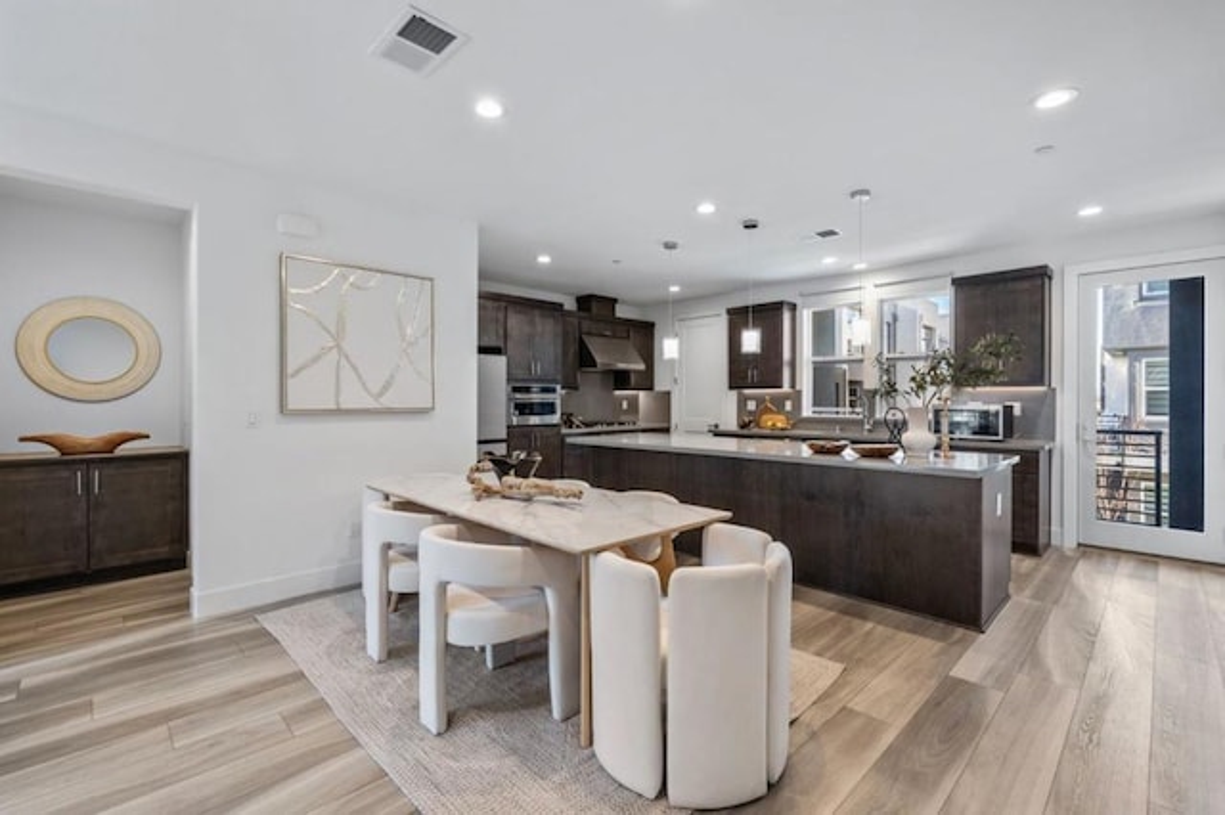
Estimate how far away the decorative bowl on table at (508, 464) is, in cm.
306.8
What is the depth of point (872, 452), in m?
3.712
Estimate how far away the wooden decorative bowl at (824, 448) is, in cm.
405.1
